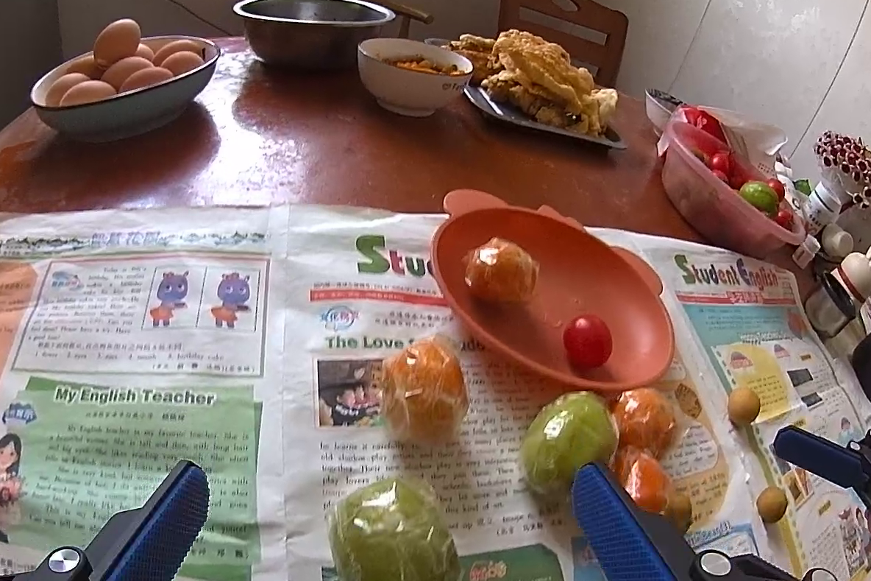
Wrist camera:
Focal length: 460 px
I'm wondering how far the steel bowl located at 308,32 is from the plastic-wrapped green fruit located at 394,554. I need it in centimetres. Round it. 46
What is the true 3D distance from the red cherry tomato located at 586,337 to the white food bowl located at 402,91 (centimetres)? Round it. 28
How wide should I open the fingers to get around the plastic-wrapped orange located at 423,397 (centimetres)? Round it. 3
